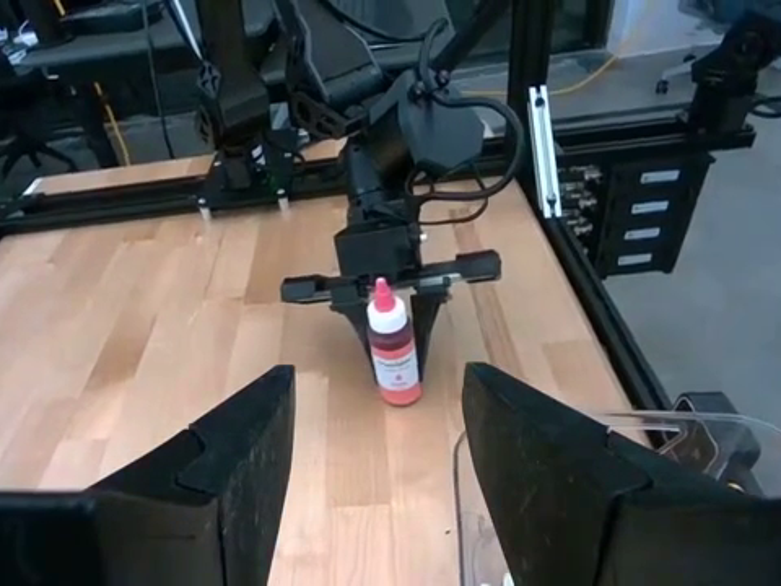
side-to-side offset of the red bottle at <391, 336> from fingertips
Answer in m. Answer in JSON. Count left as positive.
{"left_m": -0.029}
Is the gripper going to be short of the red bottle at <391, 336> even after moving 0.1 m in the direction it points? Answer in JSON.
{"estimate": true}
